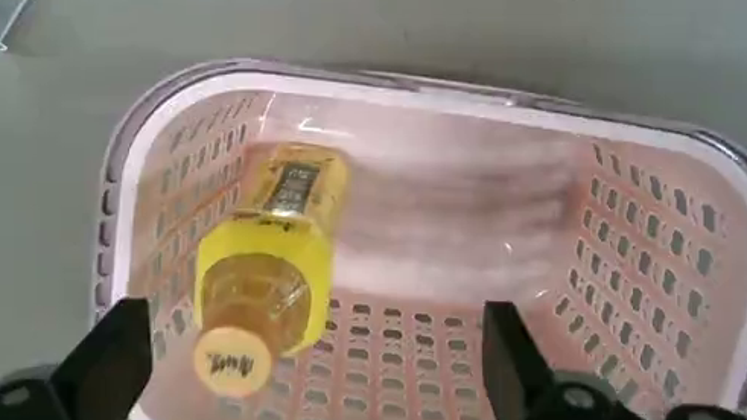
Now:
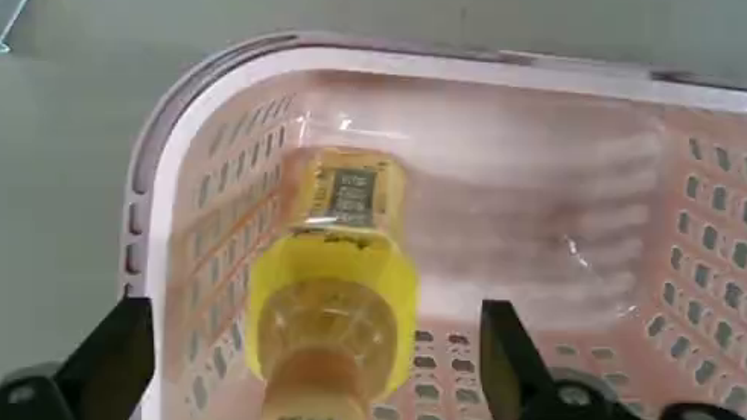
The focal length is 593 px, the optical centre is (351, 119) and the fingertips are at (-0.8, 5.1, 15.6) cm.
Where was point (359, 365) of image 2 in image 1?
[273, 320]
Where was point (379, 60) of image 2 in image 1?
[319, 85]
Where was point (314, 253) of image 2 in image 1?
[248, 233]
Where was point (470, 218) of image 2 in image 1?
[408, 209]
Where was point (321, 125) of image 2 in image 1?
[279, 123]
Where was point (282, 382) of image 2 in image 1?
[212, 329]
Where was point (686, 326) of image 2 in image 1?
[583, 306]
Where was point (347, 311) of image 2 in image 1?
[269, 279]
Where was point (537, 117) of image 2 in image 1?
[468, 128]
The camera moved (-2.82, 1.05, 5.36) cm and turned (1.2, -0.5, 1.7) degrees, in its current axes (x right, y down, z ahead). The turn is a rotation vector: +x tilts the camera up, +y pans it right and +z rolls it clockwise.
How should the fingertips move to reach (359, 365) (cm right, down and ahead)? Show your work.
In image 1: (273, 320)
Lens distortion: small
Corrected for the turn = (273, 320) rotated by (-1.2, 0.5, -1.7) degrees = (284, 336)
Parallax in x = 284 − 359 = -75 px
Pixels from centre = 284 − 351 = -67 px
Depth = (focal length × move right − pixels from centre × move ahead) ÷ parallax = (593 × (-2.82) − (-67) × 5.36) ÷ (-75) = (-1672.26 − (-359.12)) ÷ (-75) = -1313.14 ÷ (-75) = 17.5 cm
Right of the camera = (x − centre x) × depth ÷ focal length = (359 − 351) × 17.5 ÷ 593 = 0.2 cm
Down from the camera = (y − centre y) × depth ÷ focal length = (365 − 119) × 17.5 ÷ 593 = 7.3 cm
From the fingertips = (right, down, depth) − fingertips = (0.2, 7.3, 17.5) − (-0.8, 5.1, 15.6) = (1.0, 2.2, 1.9) cm
Between the fingers? no
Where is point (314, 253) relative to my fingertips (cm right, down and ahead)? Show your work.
In image 1: (248, 233)
Lens distortion: small
Corrected for the turn = (248, 233) rotated by (-1.2, 0.5, -1.7) degrees = (257, 249)
Parallax in x = 257 − 314 = -57 px
Pixels from centre = 257 − 351 = -94 px
Depth = (focal length × move right − pixels from centre × move ahead) ÷ parallax = (593 × (-2.82) − (-94) × 5.36) ÷ (-57) = (-1672.26 − (-503.84)) ÷ (-57) = -1168.42 ÷ (-57) = 20.5 cm
Right of the camera = (x − centre x) × depth ÷ focal length = (314 − 351) × 20.5 ÷ 593 = -1.3 cm
Down from the camera = (y − centre y) × depth ÷ focal length = (253 − 119) × 20.5 ÷ 593 = 4.6 cm
From the fingertips = (right, down, depth) − fingertips = (-1.3, 4.6, 20.5) − (-0.8, 5.1, 15.6) = (-0.5, -0.5, 4.9) cm
Between the fingers? no
